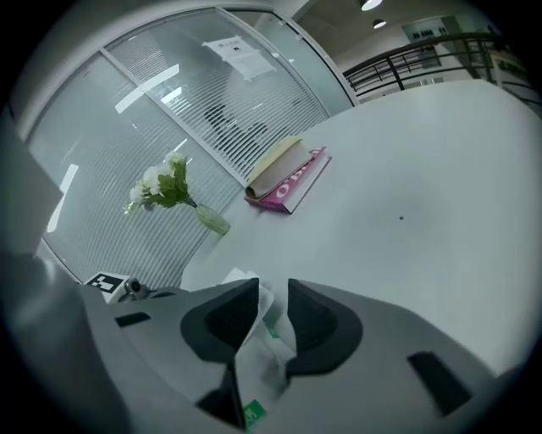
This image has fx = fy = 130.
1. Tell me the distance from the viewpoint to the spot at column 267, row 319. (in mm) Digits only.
120
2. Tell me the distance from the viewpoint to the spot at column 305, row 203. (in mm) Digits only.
211
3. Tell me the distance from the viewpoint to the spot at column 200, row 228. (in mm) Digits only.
610
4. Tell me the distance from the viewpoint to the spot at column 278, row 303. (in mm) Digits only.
127
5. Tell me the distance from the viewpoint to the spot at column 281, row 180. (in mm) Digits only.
252
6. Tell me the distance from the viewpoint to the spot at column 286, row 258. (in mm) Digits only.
165
